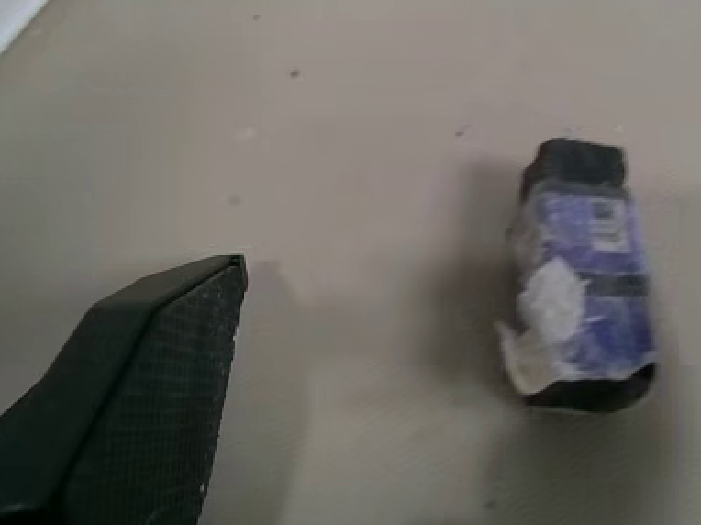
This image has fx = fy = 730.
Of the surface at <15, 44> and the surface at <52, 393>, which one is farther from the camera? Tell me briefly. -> My answer is the surface at <15, 44>.
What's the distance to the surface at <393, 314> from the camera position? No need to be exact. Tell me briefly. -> Roughly 4 in.
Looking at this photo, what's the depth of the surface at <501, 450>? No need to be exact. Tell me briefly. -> I'd estimate 4 in.
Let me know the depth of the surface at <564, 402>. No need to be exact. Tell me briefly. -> The camera is 4 in from the surface at <564, 402>.
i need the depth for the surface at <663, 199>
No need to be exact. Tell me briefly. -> Approximately 5 in.
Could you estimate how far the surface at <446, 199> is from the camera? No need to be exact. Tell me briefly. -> Maybe 5 in.
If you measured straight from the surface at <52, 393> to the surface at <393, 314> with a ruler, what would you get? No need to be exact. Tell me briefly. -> Looks like 2 in.
